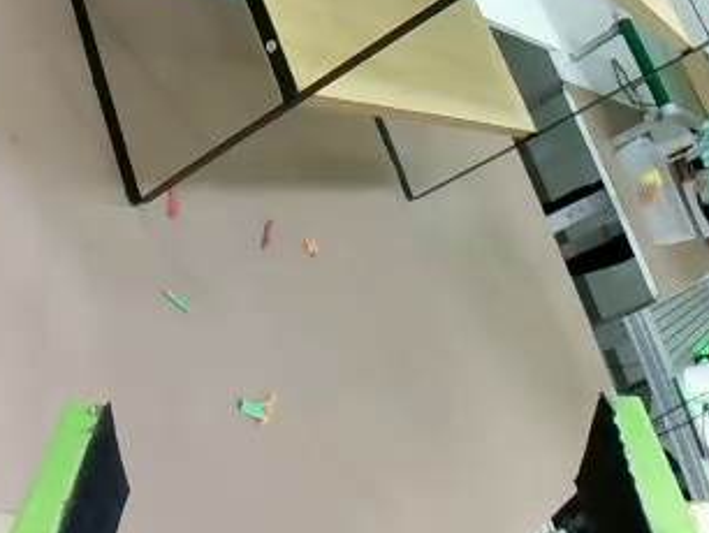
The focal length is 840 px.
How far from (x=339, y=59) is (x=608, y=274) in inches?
75.79

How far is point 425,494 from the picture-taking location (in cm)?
72.1

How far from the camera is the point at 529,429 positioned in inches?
36.57

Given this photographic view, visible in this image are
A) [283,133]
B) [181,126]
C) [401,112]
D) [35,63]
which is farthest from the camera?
[283,133]

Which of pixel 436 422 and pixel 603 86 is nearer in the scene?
pixel 436 422

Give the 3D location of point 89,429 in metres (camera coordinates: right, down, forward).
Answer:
(-0.041, 0.026, 0.126)

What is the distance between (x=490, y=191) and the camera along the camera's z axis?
108.9 centimetres

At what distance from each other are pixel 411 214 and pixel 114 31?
0.393 meters

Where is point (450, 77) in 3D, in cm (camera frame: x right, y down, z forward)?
(8.3, -15.9, 69.7)

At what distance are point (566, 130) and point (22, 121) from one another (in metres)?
1.847

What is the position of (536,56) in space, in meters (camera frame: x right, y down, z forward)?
(0.442, -0.496, 1.943)

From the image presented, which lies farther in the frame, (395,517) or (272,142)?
(272,142)

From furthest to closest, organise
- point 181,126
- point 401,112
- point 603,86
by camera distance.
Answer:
point 603,86, point 181,126, point 401,112

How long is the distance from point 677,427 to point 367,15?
171.7 centimetres

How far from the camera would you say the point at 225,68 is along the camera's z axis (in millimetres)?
725

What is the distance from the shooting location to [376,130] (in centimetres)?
90.6

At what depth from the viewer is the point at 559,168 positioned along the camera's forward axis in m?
2.218

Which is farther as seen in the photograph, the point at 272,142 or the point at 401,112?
the point at 272,142

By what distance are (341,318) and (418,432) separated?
0.129 metres

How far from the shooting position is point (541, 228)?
47.26 inches

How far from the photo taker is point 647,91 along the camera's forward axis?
7.287 feet

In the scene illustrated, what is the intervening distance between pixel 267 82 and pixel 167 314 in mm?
295

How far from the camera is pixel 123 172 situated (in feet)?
1.891
